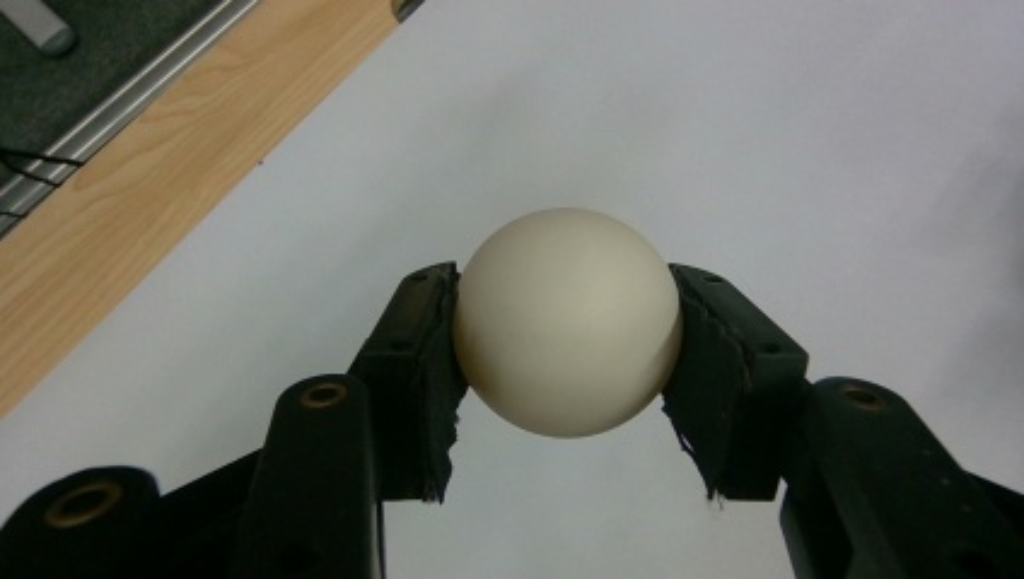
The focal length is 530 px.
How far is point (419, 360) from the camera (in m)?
0.077
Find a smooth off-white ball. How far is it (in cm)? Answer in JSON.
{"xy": [566, 331], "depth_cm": 8.4}
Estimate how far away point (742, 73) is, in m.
0.302
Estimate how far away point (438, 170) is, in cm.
28.9
